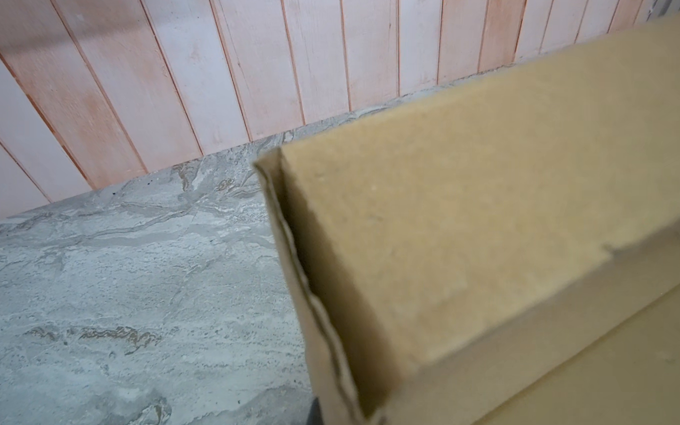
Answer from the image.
Depth estimate for the surface at [243, 142], please. Give it in centimeters. Say it as you would aloud. Answer: Forty-five centimetres.
Please report the distance between the lens and the surface at [437, 43]. Give it in centimeters. Say it as you would aloud. Answer: Forty-eight centimetres.
the depth at the surface at [447, 120] in centimeters? Say it as you would aloud. Answer: Seven centimetres.
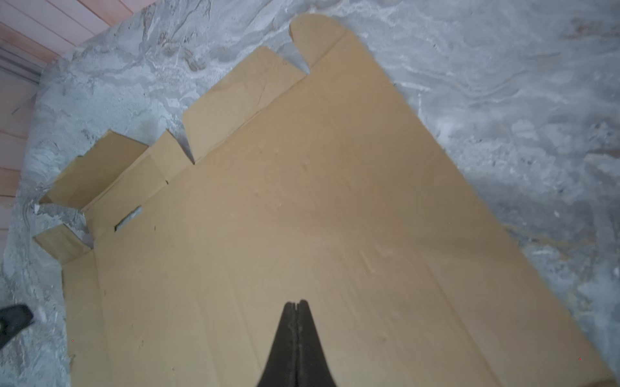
Depth estimate for the surface at [468, 141], please. Give it in centimeters. Say it as you would aloud. Answer: Sixteen centimetres.
Please report the distance between the lens and the surface at [308, 244]. Give it in centimeters. Say it as you would aloud. Answer: Nineteen centimetres.
the depth at the surface at [80, 304] in centimeters? Say it as you would aloud. Answer: Thirty centimetres.
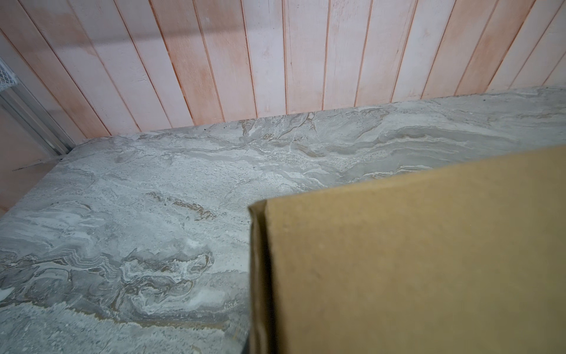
Depth estimate for the surface at [218, 25], please. Give it in centimeters. Say it as you would aloud. Answer: Thirty-three centimetres.
Please report the distance between the lens and the surface at [182, 191]. Give it in centimeters. Say it as you would aloud. Answer: Twenty-nine centimetres.
the depth at the surface at [56, 50] in centimeters? Say it as you would aloud. Answer: Thirty-four centimetres.
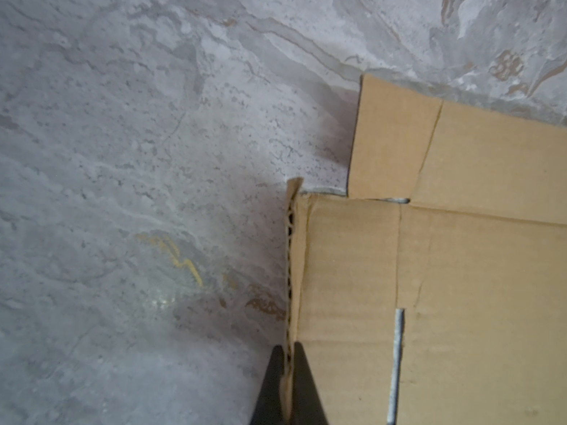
Depth estimate for the surface at [178, 412], please. Give it in centimeters. Say it as you would aloud. Answer: Ten centimetres.
Please report the distance between the lens and the surface at [225, 292]. Give it in centimeters. Say it as you would aloud. Answer: Eleven centimetres.
the depth at the surface at [139, 277] in centimeters? Say it as you would aloud. Answer: Ten centimetres.
